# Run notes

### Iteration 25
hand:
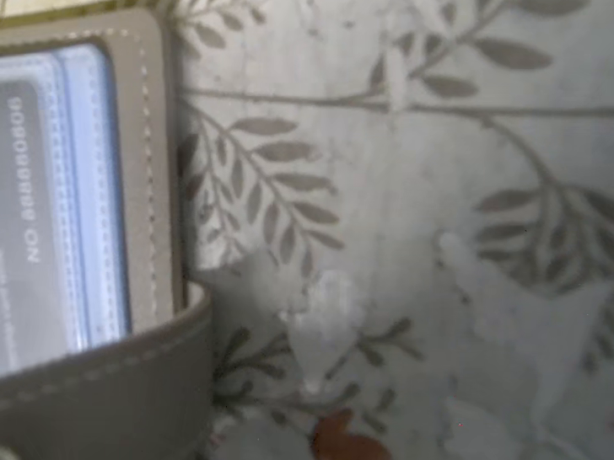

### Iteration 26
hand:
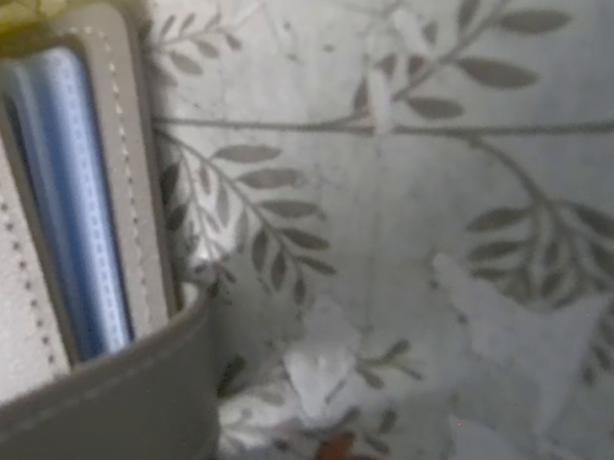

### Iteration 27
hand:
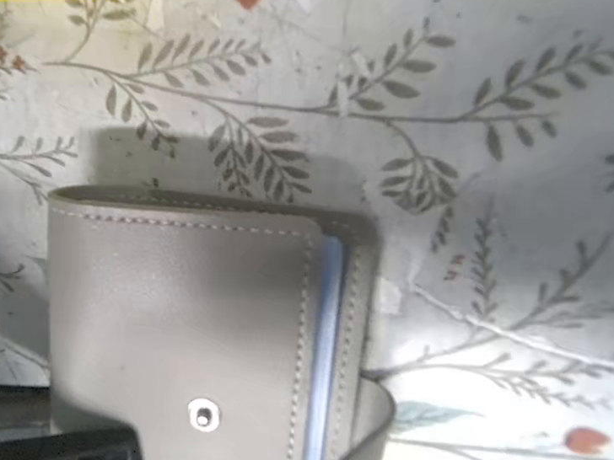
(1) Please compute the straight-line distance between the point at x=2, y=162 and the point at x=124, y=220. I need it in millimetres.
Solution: They're about 57 mm apart.
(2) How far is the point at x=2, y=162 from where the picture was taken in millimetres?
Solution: Estimated at 157 mm.
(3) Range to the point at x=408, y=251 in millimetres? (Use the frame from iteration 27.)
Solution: The point at x=408, y=251 sits about 150 mm away.
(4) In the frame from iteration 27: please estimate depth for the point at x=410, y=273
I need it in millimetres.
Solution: Roughly 151 mm.
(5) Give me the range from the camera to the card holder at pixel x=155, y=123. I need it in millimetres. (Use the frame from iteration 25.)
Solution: Its depth is about 84 mm.
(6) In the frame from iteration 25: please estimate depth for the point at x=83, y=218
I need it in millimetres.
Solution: Its depth is about 88 mm.
